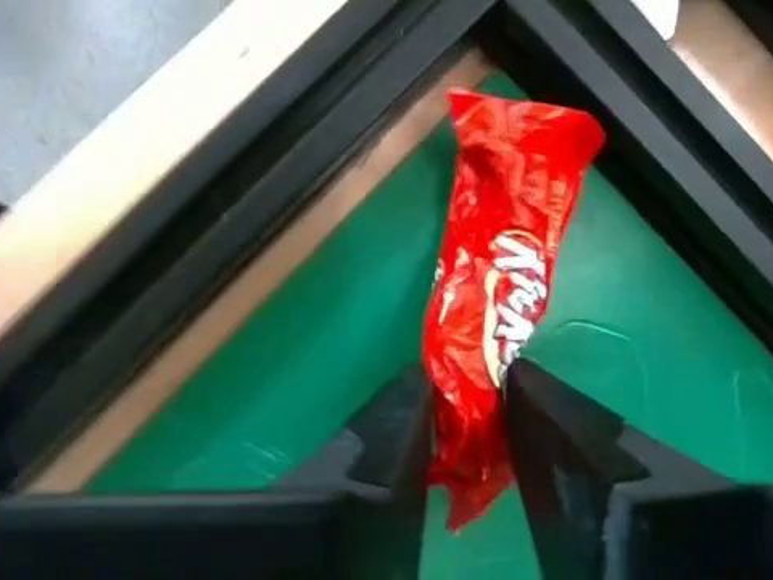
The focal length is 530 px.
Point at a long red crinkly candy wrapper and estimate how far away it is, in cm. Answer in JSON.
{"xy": [530, 142], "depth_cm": 10.3}
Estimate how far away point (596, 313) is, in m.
0.125
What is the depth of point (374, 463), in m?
0.064
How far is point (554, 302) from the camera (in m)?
0.123
